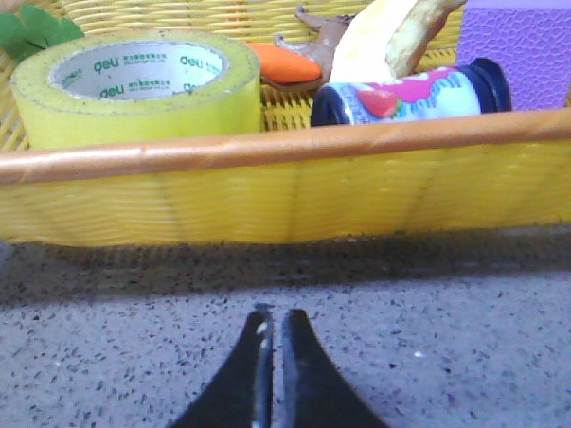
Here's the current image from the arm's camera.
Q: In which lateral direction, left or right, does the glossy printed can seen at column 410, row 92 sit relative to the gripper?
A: Right.
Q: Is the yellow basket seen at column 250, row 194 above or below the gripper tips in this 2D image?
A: Above.
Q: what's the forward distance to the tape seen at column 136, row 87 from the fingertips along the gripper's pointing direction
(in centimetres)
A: Around 17.3cm.
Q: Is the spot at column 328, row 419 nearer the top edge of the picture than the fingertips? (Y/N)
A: N.
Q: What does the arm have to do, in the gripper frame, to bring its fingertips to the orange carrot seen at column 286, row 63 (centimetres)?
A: 1.2cm to the right / 5.8cm up / 21.6cm forward.
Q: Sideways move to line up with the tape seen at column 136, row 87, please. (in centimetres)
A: 7.4cm to the left.
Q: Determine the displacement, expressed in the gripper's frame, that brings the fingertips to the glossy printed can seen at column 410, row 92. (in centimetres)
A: 6.0cm to the right / 5.1cm up / 10.6cm forward.
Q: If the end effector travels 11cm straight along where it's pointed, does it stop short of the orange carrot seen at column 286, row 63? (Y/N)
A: Y.
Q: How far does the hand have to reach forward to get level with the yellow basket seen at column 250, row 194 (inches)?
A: Around 1.7in.
